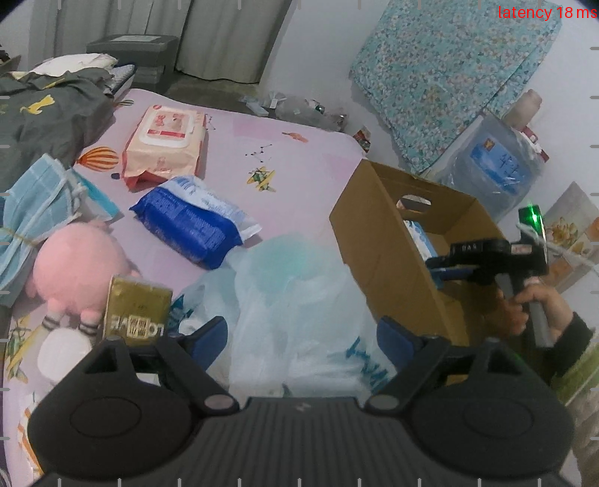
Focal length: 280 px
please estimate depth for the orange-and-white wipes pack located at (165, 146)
Approximately 327mm.
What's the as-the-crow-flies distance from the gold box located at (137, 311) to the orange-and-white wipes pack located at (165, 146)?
Approximately 240mm.
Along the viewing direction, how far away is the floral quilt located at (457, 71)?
Approximately 951mm.
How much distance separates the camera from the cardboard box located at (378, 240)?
Approximately 318mm.
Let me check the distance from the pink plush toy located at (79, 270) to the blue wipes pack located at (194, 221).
Approximately 137mm.
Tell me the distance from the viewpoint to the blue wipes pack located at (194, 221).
Approximately 280mm.
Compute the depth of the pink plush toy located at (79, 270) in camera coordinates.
Approximately 168mm.
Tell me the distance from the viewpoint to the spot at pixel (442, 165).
Approximately 1113mm.
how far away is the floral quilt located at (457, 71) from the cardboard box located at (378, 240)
Approximately 1225mm.
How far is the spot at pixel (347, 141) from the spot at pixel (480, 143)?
Approximately 436mm.
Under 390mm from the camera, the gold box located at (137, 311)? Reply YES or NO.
YES.
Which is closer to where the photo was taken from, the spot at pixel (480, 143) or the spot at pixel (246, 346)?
The spot at pixel (246, 346).
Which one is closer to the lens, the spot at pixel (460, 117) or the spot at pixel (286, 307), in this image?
The spot at pixel (286, 307).
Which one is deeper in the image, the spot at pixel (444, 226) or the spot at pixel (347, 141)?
The spot at pixel (347, 141).
